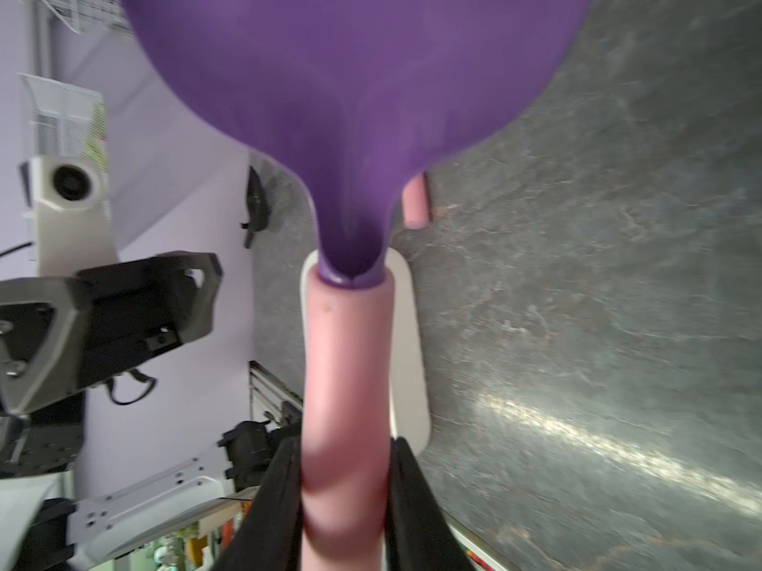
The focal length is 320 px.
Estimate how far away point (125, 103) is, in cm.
66.1
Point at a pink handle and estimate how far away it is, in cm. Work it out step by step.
Location: (360, 468)
Edges: (303, 418), (389, 420)
Apparent size = sqrt((389 - 303)^2 + (420 - 418)^2) = 86 px
True size: about 1.9 cm
Depth = focal length * true size / apparent size = 320 * 1.9 / 86 = 7.1 cm
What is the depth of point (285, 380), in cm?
66.2
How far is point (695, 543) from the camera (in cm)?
19.1
